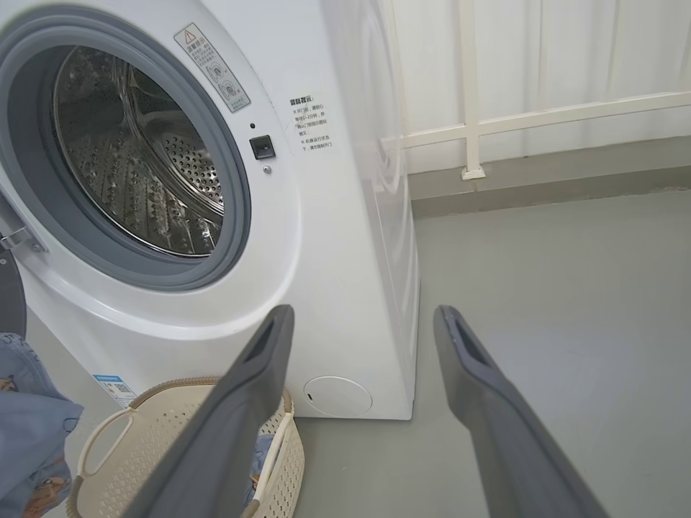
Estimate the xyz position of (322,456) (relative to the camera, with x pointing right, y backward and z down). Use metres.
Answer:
(-0.032, -0.529, 0.294)

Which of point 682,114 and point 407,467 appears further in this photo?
point 682,114

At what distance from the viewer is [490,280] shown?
78.4cm

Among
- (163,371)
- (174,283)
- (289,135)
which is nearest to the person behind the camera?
(289,135)

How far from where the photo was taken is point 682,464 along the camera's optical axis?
40.3cm

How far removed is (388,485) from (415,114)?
0.982 m

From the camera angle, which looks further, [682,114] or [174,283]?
[682,114]

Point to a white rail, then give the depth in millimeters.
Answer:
[576, 108], 988 millimeters

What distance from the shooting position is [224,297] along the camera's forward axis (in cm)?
47.2

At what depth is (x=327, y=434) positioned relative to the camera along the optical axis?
55.8cm

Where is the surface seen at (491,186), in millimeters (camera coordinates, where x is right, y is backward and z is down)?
(429, -1031, -210)

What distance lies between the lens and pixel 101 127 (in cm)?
51.4

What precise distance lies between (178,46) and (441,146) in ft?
3.162

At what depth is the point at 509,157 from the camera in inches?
45.81

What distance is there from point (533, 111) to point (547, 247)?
0.458 metres

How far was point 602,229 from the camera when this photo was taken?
84.8cm

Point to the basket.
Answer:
(180, 425)

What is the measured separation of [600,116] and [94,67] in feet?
3.909

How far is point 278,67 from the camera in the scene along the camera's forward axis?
11.40 inches
